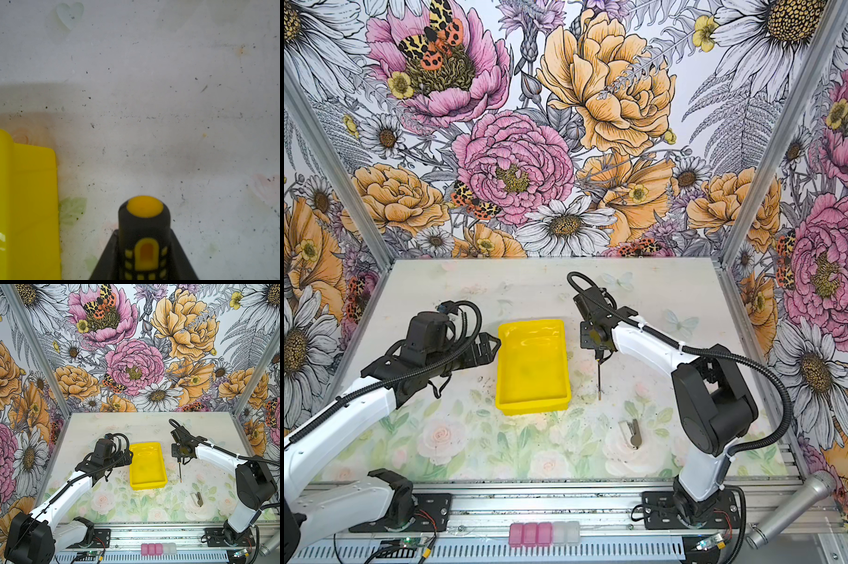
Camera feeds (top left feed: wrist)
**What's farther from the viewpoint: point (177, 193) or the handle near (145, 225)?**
Point (177, 193)

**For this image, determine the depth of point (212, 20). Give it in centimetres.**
18.2 cm

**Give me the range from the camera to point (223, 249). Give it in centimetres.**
16.0 cm

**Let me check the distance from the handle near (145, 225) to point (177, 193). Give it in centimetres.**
11.0 cm

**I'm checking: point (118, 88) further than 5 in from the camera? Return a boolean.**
True

